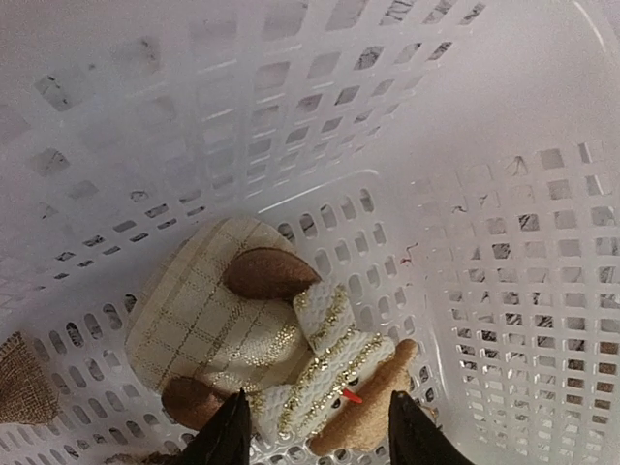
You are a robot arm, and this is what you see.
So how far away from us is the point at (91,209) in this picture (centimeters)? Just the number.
6.2
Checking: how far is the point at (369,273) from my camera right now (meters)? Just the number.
0.145
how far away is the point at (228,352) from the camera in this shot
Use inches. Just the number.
4.1
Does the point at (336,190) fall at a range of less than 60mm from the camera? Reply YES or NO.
NO
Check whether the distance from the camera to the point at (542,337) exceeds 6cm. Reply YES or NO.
YES
